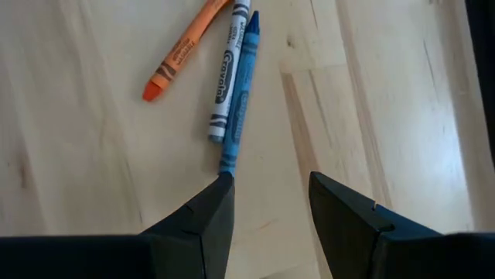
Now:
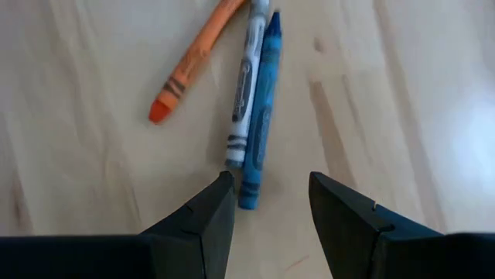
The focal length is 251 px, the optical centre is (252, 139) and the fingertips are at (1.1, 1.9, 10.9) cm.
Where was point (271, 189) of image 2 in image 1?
[246, 162]
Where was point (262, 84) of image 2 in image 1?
[241, 73]
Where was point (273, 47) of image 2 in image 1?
[252, 42]
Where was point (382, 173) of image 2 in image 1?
[340, 155]
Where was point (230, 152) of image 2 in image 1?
[212, 128]
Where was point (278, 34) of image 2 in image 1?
[256, 30]
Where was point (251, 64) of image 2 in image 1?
[233, 55]
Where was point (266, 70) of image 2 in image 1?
[245, 60]
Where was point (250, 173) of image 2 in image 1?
[229, 147]
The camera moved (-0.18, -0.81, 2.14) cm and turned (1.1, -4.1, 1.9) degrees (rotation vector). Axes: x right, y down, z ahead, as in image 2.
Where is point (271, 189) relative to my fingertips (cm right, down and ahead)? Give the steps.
Match in image 1: (246, 162)
Lens distortion: small
With the camera's turn undone = (246, 162) rotated by (-1.1, 4.1, -1.9) degrees = (265, 167)
Parallax in y = 167 - 189 = -22 px
Pixels from centre = 167 - 139 = 28 px
Depth = (focal length * move down - pixels from centre * move ahead) / parallax = (251 * (-0.81) - 28 * 2.14) / (-22) = (-203.31 - 59.92) / (-22) = -263.23 / (-22) = 12.0 cm
Right of the camera = (x - centre x) * depth / focal length = (271 - 252) * 12.0 / 251 = 0.9 cm
Down from the camera = (y - centre y) * depth / focal length = (189 - 139) * 12.0 / 251 = 2.4 cm
From the fingertips = (right, down, depth) - fingertips = (0.9, 2.4, 12.0) - (1.1, 1.9, 10.9) = (-0.2, 0.5, 1.1) cm
Is that point where the fingertips would close? maybe
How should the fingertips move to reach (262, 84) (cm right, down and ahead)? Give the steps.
Match in image 1: (241, 73)
Lens distortion: small
With the camera's turn undone = (241, 73) rotated by (-1.1, 4.1, -1.9) degrees = (257, 78)
Parallax in y = 78 - 84 = -6 px, too small to triangulate
Depth by eye ~ 11.1 cm
Right of the camera = (x - centre x) * depth / focal length = (262 - 252) * 11.1 / 251 = 0.4 cm
Down from the camera = (y - centre y) * depth / focal length = (84 - 139) * 11.1 / 251 = -2.4 cm
From the fingertips = (right, down, depth) - fingertips = (0.4, -2.4, 11.1) - (1.1, 1.9, 10.9) = (-0.7, -4.3, 0.2) cm
Is that point where the fingertips would close? no
